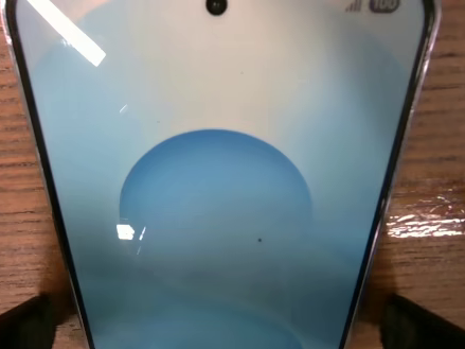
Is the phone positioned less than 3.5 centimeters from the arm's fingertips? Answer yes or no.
No
